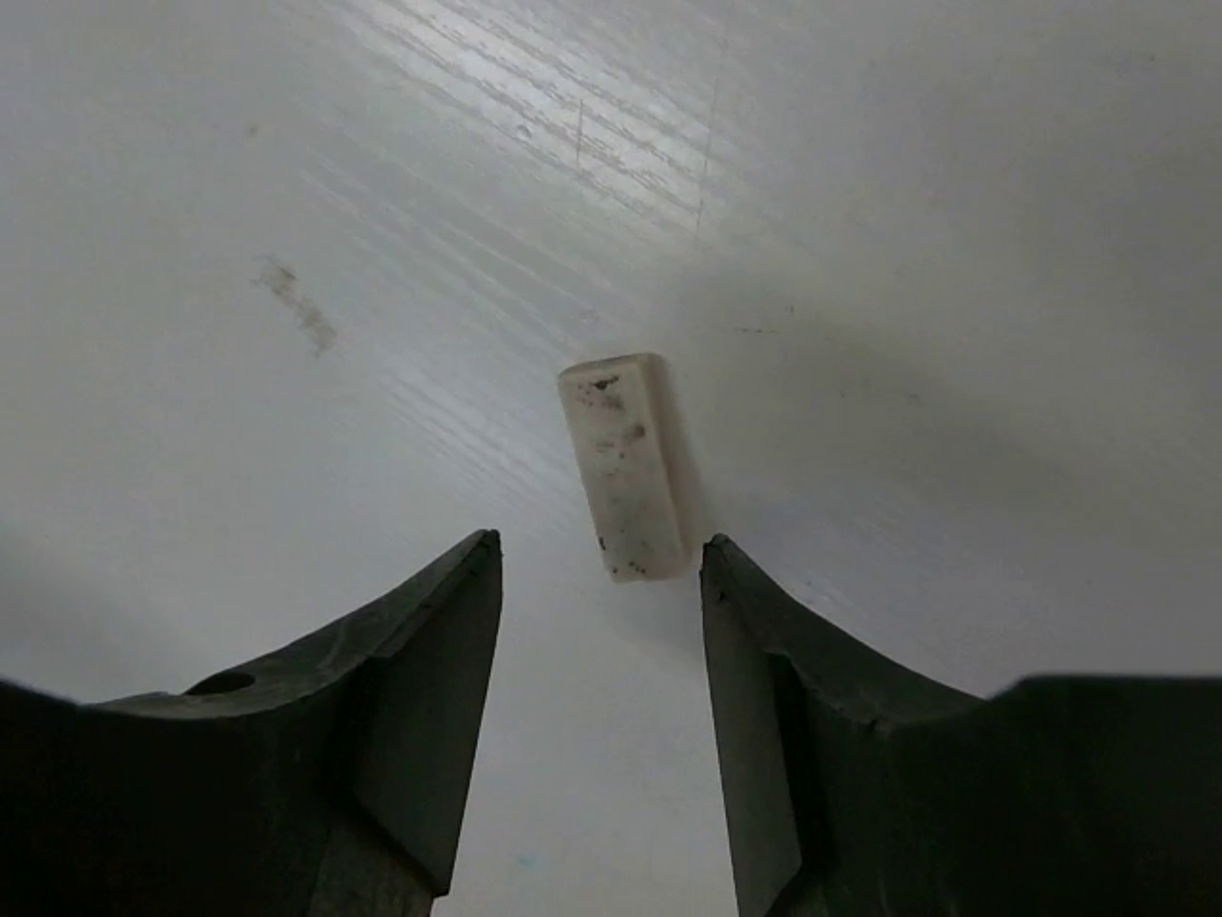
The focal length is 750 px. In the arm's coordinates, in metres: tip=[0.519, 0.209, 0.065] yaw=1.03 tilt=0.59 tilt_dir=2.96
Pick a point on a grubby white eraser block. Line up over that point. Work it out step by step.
Grubby white eraser block: pixel (613, 396)
Going straight down, the gripper lands at: (634, 493)
Offset right in the picture ≈ -0.004 m
Offset up in the picture ≈ 0.023 m
Picture right, in the arm's axes = (cos(yaw), sin(yaw)) = (cos(1.03), sin(1.03)) = (0.515, 0.857)
Picture up, in the arm's axes = (-sin(yaw), cos(yaw)) = (-0.857, 0.515)
Move = offset right × picture right + offset up × picture up = -0.004 × (0.515, 0.857) + 0.023 × (-0.857, 0.515) = (-0.022, 0.008) m
New position = tip + move = (0.519, 0.209) + (-0.022, 0.008) = (0.497, 0.217) m
Length of the move = √((-0.022)² + 0.008²) = 0.023 m
Lined up before moving (within 0.02 m)? 0.023 ≥ 0.02, so no
